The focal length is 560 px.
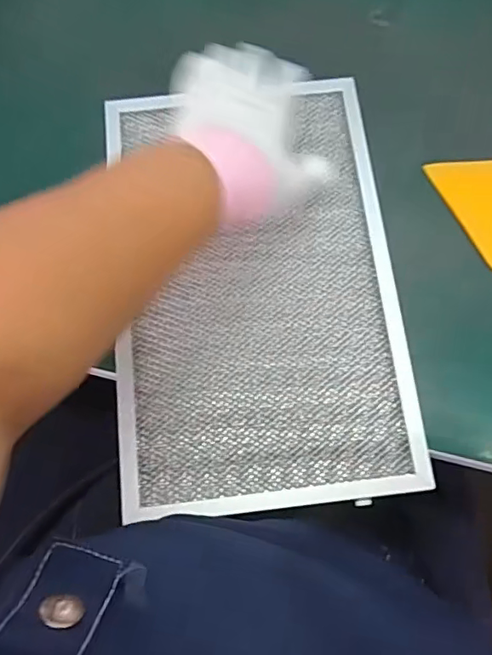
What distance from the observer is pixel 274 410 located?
15.55 inches

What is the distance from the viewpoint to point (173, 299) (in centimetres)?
42.2

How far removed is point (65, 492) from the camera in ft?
1.40

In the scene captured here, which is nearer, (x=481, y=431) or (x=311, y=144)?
(x=481, y=431)

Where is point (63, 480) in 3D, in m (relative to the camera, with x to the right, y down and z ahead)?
(-0.142, 0.119, 0.435)

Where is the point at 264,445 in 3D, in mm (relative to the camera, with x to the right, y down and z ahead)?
(13, 82, 387)

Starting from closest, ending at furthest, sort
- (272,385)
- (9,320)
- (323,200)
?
1. (9,320)
2. (272,385)
3. (323,200)

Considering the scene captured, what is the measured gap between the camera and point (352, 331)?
0.41 metres

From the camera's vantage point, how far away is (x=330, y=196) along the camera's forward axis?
44.8 cm

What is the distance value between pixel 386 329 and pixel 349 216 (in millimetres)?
98

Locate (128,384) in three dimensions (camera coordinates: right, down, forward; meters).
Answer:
(-0.083, 0.041, 0.398)

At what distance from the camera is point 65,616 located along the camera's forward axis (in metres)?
0.18

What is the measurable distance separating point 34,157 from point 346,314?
0.32 metres

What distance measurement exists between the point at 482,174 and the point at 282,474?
288 millimetres

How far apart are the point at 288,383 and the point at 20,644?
260mm

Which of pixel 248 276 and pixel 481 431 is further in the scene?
pixel 248 276

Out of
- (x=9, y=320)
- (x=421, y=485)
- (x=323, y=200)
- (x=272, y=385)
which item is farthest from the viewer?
(x=323, y=200)

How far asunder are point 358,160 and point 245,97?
10.2cm

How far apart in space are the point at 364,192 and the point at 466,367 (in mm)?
156

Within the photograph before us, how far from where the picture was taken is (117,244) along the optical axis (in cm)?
29.0

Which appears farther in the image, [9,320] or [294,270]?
[294,270]

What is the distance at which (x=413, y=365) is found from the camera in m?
0.39

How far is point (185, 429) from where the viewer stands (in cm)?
39.3
